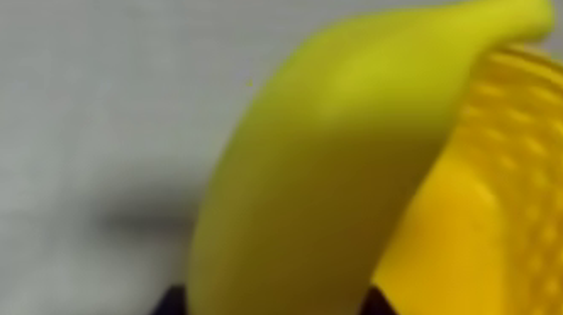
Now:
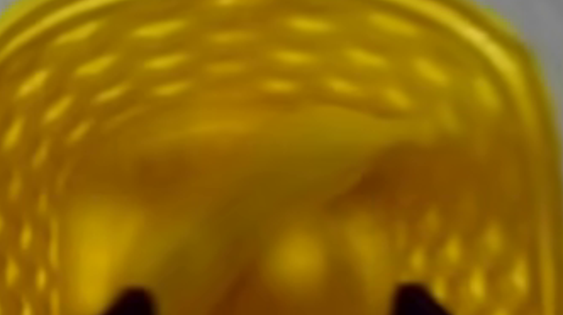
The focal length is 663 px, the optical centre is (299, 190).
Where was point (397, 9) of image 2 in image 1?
[550, 85]
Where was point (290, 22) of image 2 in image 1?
[474, 86]
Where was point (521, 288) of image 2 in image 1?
out of view
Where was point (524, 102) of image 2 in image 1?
out of view
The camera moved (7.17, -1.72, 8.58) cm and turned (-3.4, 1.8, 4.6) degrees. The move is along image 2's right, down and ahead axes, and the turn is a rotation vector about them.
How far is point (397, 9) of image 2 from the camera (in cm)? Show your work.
Same point in image 1: (550, 85)
Lens distortion: too large to triangulate
Depth by eye ≈ 20.5 cm
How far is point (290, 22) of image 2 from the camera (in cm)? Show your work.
Same point in image 1: (474, 86)
Lens distortion: too large to triangulate
Depth by eye ≈ 21.8 cm
